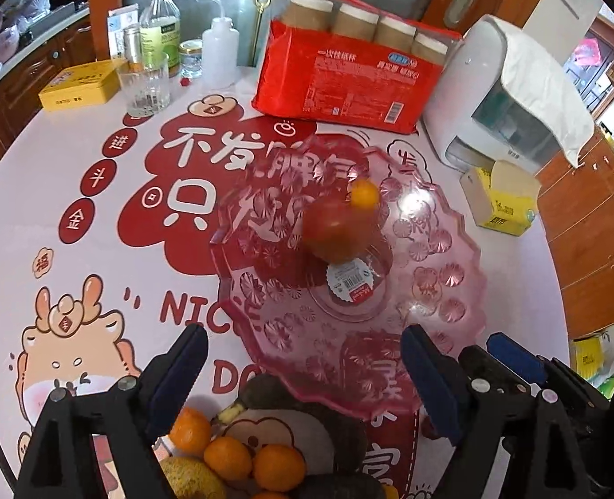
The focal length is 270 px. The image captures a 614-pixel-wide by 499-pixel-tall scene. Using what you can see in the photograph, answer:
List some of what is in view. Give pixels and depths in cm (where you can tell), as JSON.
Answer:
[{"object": "small orange", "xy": [365, 194], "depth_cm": 26.1}, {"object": "blurry red tomato", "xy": [334, 229], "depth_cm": 24.7}, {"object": "table", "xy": [81, 265], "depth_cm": 22.0}, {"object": "pink glass dish", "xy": [449, 238]}]

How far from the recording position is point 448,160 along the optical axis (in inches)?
16.66

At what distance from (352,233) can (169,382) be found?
0.674 feet

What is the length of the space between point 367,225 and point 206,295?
0.553 ft

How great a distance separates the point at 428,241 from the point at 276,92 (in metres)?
0.285

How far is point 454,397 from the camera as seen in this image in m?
0.064

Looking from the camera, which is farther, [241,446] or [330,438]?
[330,438]

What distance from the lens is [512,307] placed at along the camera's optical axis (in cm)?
33.5

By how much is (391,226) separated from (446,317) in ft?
0.415

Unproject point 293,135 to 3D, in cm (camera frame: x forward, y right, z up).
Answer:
(37.4, -1.9, 16.5)

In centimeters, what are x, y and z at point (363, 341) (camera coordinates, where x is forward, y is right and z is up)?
(26.2, 5.8, -9.3)

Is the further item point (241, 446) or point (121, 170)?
point (121, 170)

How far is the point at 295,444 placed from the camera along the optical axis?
0.201 metres

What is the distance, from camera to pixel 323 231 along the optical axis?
25.0 centimetres

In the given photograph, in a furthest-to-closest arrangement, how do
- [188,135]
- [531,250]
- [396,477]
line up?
[531,250]
[188,135]
[396,477]

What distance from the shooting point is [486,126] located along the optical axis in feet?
1.101

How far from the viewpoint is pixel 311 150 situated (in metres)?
0.277

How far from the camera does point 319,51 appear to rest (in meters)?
0.286
